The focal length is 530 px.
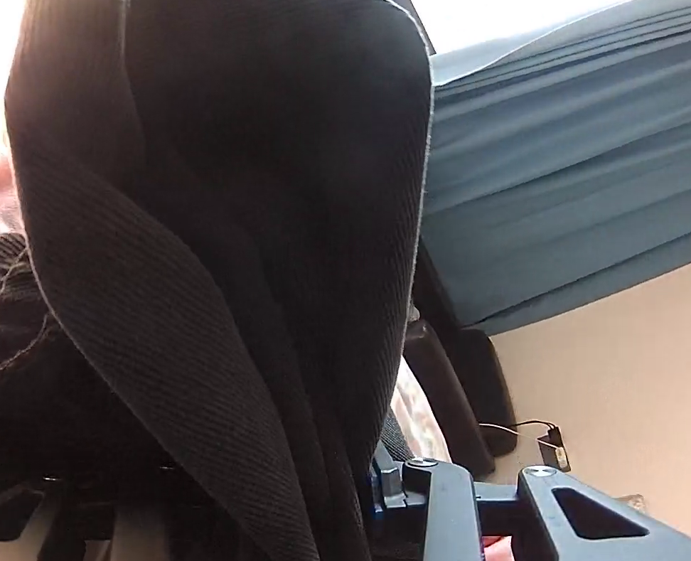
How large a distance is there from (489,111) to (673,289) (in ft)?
3.810

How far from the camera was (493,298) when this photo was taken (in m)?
2.083

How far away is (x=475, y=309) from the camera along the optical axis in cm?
211.3

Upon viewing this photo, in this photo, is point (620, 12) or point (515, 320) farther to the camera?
point (515, 320)

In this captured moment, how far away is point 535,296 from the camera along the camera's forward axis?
2.084 meters

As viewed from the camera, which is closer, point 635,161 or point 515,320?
point 635,161

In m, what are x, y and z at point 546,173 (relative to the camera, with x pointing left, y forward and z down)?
(-0.699, 1.736, -0.375)

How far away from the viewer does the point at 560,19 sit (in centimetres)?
151.2

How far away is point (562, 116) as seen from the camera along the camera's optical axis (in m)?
1.604

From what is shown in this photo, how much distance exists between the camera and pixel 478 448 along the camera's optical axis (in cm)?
144.2

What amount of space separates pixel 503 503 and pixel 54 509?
7.9 cm

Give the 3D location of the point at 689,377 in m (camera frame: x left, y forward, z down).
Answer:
(-1.287, 1.655, 0.334)

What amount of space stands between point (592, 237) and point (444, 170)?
0.684 metres

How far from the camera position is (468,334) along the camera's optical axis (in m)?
2.170

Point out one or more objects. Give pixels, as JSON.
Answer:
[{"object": "black ribbed garment", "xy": [232, 180]}]

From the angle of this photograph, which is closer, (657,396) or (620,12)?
(620,12)

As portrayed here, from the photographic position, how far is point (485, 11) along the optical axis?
1616 mm
